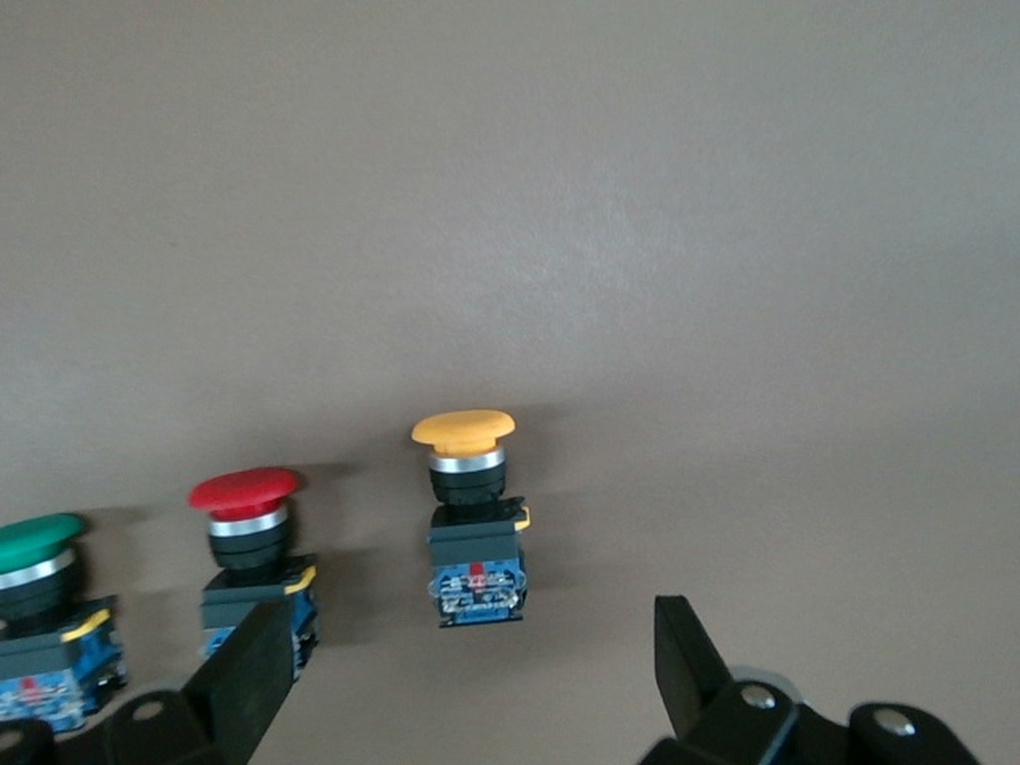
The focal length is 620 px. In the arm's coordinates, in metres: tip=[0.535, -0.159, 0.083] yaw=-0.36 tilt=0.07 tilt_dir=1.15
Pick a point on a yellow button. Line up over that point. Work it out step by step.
Yellow button: at (455, 434)
Where the gripper would land: (483, 531)
Offset right in the image ≈ -0.010 m
Offset up in the image ≈ 0.038 m
Image right, in the arm's axes = (cos(yaw), sin(yaw)) = (cos(-0.36), sin(-0.36)) = (0.936, -0.352)
Image up, in the arm's axes = (-sin(yaw), cos(yaw)) = (0.352, 0.936)
Move = offset right * image right + offset up * image up = -0.010 * (0.936, -0.352) + 0.038 * (0.352, 0.936) = (0.004, 0.039) m
Target = tip + move = (0.535, -0.159) + (0.004, 0.039) = (0.539, -0.120) m
Length of the move = sqrt(0.004^2 + 0.039^2) = 0.039 m
Lined up before moving (within 0.02 m)? 0.039 >= 0.02, so no
